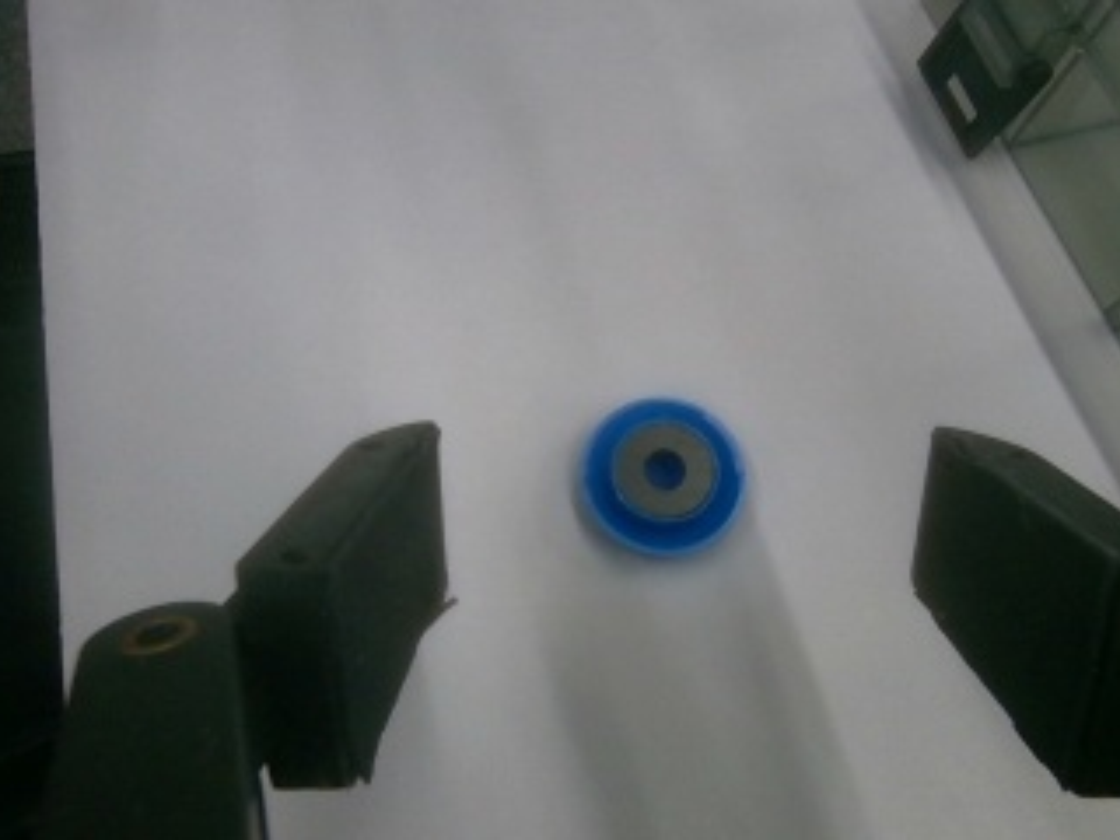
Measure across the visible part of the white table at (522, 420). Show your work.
Real span ≈ 19.8 cm
Edges: (50, 420), (1083, 420)
Apparent span = 1083 − 50 = 1033 px
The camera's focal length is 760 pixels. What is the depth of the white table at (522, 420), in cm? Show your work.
Distance from the camera = focal length × real span ÷ apparent span = 760 × 19.8 ÷ 1033 = 14.6 cm
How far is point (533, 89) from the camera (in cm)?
17.3
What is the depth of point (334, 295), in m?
0.15
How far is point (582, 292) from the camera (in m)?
0.15
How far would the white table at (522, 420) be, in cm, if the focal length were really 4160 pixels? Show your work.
Distance from the camera = focal length × real span ÷ apparent span = 4160 × 19.8 ÷ 1033 = 79.7 cm
